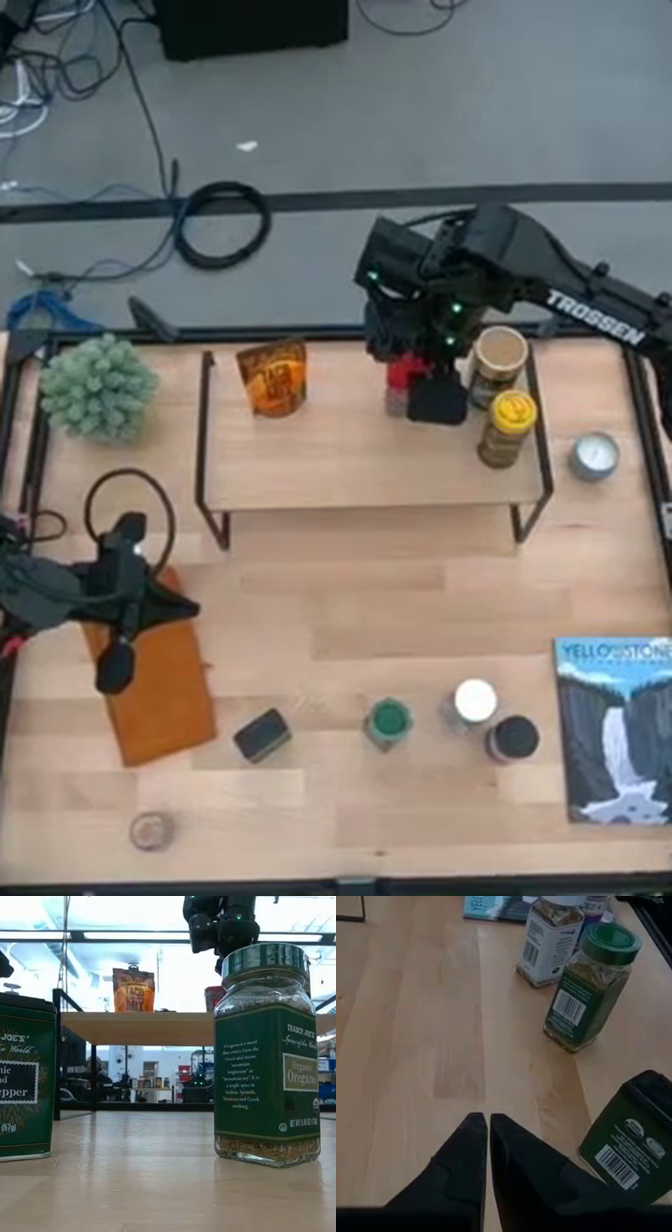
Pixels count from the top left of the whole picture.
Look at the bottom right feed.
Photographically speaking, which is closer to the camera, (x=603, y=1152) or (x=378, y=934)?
(x=603, y=1152)

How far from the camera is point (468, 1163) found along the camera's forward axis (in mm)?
73

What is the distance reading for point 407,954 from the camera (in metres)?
0.425

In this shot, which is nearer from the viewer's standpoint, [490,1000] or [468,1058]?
[468,1058]

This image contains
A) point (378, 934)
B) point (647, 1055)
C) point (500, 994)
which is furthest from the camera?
point (378, 934)

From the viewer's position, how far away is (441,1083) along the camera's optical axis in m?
0.307

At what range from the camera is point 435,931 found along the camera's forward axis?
46.8 centimetres

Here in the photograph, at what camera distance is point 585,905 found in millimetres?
391

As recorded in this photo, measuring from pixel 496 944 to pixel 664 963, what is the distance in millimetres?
219

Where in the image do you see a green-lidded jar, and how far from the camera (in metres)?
[588,985], 0.309 metres

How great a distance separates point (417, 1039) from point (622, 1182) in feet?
0.673

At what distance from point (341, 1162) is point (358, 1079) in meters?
0.075

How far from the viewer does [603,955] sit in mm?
292

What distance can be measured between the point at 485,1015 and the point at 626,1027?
149 mm

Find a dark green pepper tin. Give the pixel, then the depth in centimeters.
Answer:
(652,1138), 22.7 centimeters

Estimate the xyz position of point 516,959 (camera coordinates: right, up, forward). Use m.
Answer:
(0.013, 0.126, 0.454)

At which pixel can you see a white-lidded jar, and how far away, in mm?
(549, 928), 371 mm

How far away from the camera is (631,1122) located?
0.234 meters

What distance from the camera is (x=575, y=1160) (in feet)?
0.928

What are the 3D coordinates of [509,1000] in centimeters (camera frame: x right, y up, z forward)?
(0.4, 6.9, 39.8)
